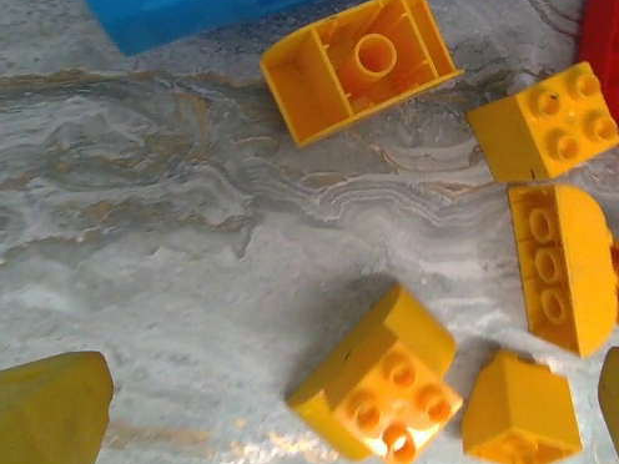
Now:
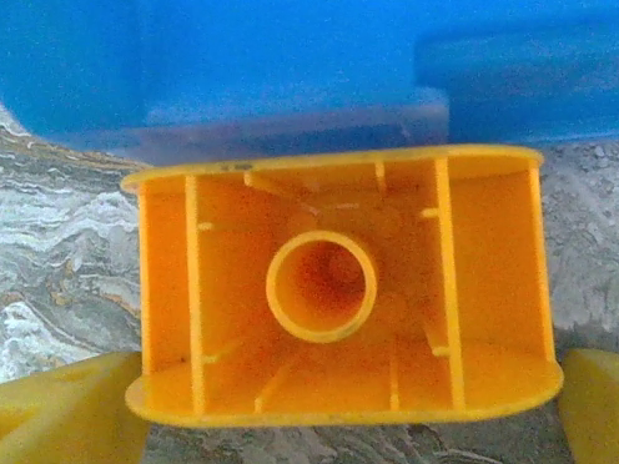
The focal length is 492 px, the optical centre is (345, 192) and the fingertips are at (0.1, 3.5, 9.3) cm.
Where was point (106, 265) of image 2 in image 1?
[86, 139]
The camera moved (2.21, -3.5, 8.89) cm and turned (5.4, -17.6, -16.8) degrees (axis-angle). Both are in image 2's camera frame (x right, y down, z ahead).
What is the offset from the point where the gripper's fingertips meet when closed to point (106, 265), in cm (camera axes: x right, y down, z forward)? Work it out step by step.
In image 1: (86, 139)
Lens distortion: small
Without the rotation = (86, 139) rotated by (-5.4, 17.6, 16.8) degrees = (273, 144)
Parallax in x = 273 - 106 = 167 px
Pixels from centre = 273 - 345 = -72 px
Depth = (focal length * move right - pixels from centre * move ahead) / parallax = (492 * 2.21 - (-72) * 8.89) / 167 = (1087.32 - (-640.08)) / 167 = 1727.4 / 167 = 10.3 cm
Right of the camera = (x - centre x) * depth / focal length = (106 - 345) * 10.3 / 492 = -5.0 cm
Down from the camera = (y - centre y) * depth / focal length = (265 - 192) * 10.3 / 492 = 1.5 cm
Offset = (right, down, depth) - fingertips = (-5.0, 1.5, 10.3) - (0.1, 3.5, 9.3) = (-5.1, -2.0, 1.0) cm
Would the fingertips close on that exact spot? no
